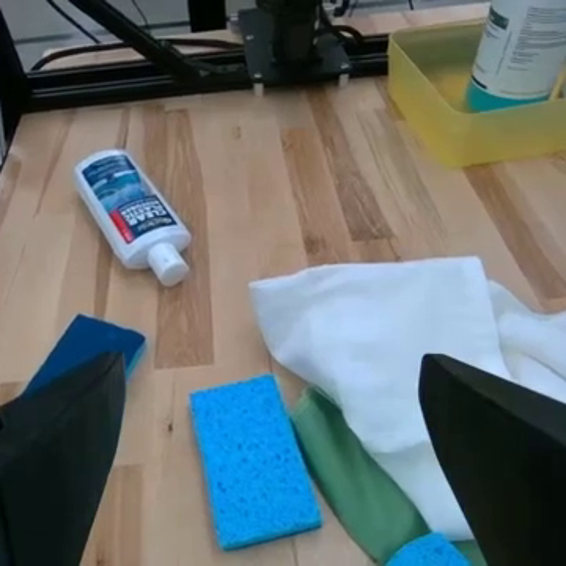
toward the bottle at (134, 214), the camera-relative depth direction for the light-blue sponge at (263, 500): farther
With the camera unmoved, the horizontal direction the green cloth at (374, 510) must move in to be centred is left.
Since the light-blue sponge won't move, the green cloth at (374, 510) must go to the left in the image to meet it.
